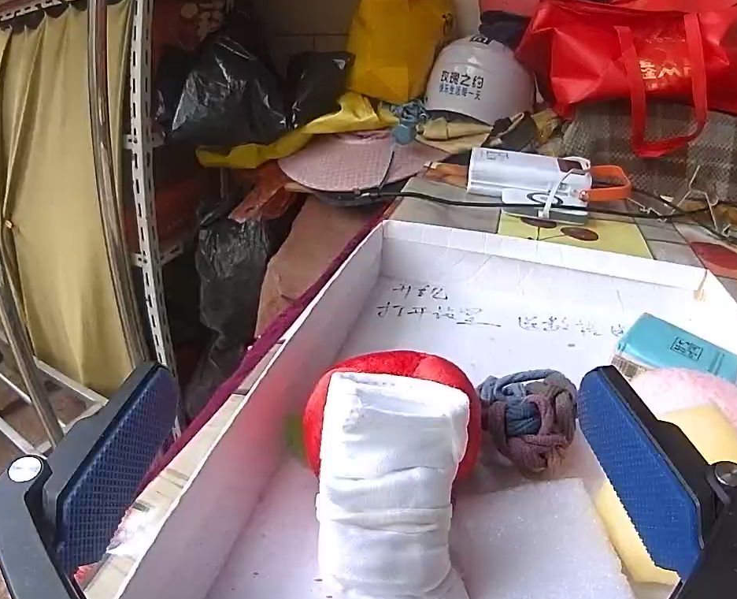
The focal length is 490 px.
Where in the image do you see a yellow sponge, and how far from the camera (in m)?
(709, 435), 0.137 m

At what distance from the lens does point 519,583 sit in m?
0.13

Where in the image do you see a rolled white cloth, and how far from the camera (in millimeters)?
(390,495), 120 millimeters

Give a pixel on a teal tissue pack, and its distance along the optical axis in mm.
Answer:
[679, 347], 223 mm

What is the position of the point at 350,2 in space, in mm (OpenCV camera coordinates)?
(-43, -663, 947)

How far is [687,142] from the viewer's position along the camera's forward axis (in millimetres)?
577

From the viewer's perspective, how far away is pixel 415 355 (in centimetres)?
18.8

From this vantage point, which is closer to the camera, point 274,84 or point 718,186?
point 718,186

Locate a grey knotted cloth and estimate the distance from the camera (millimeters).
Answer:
(529, 418), 178 millimeters

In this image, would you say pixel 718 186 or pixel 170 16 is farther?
pixel 170 16

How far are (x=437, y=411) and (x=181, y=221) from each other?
969mm

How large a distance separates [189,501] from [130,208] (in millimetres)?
869

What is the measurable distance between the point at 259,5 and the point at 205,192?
474 millimetres

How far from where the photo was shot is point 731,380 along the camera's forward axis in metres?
0.20

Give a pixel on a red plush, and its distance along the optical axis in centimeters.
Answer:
(446, 367), 18.4 centimeters

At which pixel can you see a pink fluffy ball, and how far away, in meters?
[698, 392], 0.177 meters

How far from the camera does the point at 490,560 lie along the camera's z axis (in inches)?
5.44

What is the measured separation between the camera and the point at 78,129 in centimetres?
83.0

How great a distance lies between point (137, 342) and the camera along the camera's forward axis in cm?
79.7

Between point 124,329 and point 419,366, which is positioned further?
point 124,329

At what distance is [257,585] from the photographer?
5.71 inches

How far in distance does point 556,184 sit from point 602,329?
0.27 metres

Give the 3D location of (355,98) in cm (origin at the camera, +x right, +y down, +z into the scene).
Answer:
(-2.5, -36.8, 84.2)
